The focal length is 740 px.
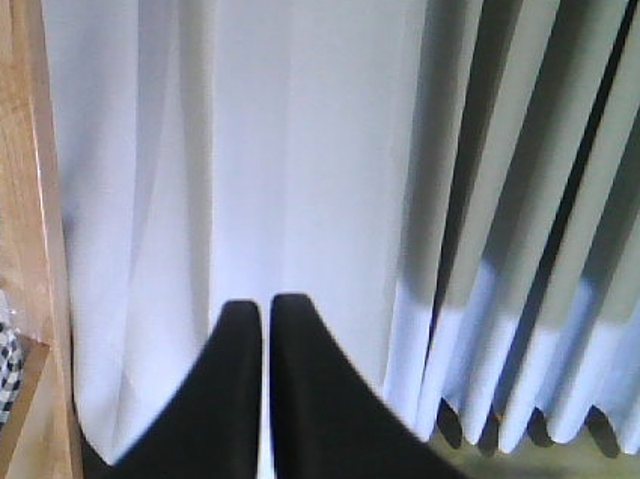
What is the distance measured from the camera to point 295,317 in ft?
0.369

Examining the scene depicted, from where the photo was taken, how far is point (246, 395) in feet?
0.293

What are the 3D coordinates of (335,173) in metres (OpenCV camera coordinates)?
(0.018, -0.076, 0.862)

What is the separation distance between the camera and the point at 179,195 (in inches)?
33.52

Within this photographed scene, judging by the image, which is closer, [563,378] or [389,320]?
[389,320]

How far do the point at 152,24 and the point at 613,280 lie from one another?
0.752 meters

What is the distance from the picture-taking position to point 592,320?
1.184 meters

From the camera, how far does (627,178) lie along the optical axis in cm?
107.6

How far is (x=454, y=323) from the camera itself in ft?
3.735

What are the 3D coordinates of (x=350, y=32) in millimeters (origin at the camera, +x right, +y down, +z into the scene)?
(33, -221, 785)

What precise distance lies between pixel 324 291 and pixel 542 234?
33.6 centimetres

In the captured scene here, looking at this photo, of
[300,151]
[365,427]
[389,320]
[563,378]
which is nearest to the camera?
[365,427]

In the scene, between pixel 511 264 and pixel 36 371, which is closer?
pixel 36 371

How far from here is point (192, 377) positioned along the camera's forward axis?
0.092 meters

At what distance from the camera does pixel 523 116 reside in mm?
965

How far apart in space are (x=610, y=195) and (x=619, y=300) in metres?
0.161

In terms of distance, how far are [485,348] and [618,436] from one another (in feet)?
1.047

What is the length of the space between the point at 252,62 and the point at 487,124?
34.0 cm

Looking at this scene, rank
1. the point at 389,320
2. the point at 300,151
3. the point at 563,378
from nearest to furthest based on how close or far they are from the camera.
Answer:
the point at 300,151 → the point at 389,320 → the point at 563,378

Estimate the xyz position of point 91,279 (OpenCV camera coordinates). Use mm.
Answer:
(-274, 49, 889)

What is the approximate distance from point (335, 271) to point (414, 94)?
23.9 centimetres

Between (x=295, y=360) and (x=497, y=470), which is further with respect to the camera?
(x=497, y=470)

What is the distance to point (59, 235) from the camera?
2.687 feet
